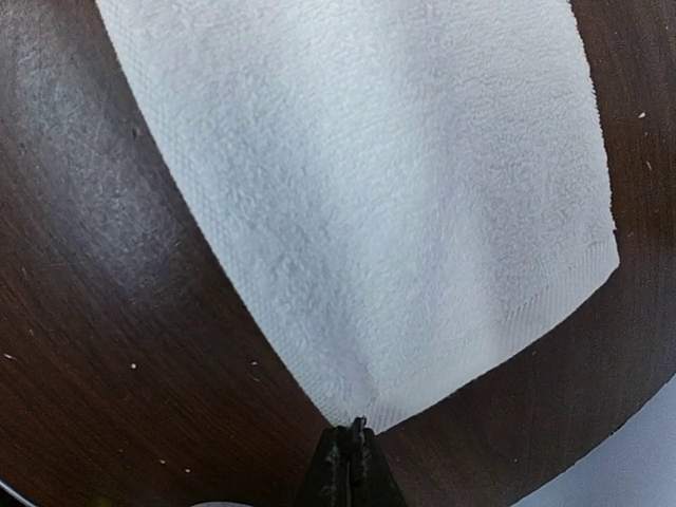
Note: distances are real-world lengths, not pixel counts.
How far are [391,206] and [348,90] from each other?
0.110 feet

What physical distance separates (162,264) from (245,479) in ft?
0.348

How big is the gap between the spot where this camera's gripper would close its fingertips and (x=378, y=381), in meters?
0.032

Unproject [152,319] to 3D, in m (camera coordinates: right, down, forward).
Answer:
(-0.058, 0.021, 0.097)

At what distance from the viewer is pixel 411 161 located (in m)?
0.094

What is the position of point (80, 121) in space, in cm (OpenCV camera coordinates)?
(-6.9, -3.4, 7.2)

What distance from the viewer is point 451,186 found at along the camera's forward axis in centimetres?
9.9

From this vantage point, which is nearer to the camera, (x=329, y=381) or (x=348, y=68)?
(x=348, y=68)

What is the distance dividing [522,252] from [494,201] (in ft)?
0.080

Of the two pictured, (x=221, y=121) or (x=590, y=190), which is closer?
(x=221, y=121)

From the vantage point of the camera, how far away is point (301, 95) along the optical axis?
3.24 inches

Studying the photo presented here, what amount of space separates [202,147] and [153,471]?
140 mm

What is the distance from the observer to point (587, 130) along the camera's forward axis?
0.102 m

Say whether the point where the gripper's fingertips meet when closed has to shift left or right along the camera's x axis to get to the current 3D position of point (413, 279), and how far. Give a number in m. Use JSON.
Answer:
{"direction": "right", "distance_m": 0.020}

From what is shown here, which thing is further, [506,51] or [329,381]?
[329,381]

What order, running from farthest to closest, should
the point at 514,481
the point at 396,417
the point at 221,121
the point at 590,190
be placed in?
the point at 514,481
the point at 396,417
the point at 590,190
the point at 221,121

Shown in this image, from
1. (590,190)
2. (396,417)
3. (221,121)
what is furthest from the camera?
(396,417)

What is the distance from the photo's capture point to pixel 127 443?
11.5cm

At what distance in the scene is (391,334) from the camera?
114mm

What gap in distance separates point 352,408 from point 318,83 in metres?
0.108

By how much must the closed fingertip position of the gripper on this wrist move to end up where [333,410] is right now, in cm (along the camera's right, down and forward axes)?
(-0.5, 0.4, 3.1)

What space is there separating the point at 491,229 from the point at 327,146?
0.191ft

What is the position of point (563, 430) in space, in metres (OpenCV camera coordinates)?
(0.138, 0.112, 0.176)

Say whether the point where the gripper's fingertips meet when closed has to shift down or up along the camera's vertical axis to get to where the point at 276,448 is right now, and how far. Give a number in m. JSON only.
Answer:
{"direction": "down", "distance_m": 0.025}

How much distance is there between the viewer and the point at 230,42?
7.4 centimetres

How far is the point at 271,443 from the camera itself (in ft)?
0.414

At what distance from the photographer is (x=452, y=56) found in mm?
85
